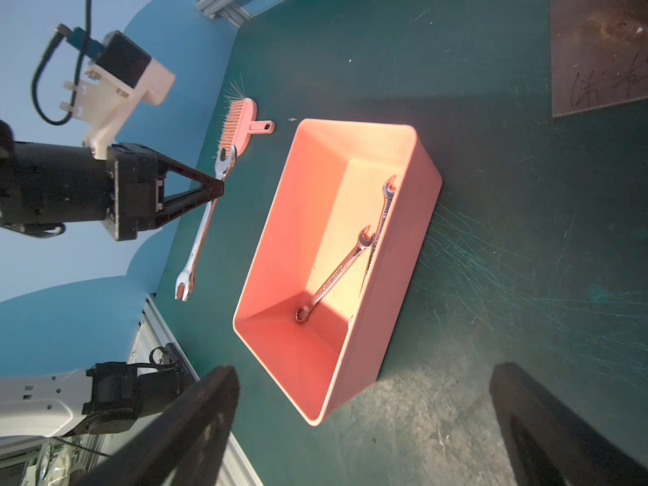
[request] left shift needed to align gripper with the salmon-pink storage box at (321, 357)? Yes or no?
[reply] yes
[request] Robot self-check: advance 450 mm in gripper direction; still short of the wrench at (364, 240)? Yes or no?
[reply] no
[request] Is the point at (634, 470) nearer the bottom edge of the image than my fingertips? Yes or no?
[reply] yes
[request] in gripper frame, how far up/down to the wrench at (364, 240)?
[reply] 59 mm down
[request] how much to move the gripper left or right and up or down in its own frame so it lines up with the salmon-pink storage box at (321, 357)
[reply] 40 mm left / 162 mm down
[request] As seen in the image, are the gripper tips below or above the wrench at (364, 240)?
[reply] below
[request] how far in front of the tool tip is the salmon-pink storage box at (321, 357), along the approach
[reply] roughly 154 mm
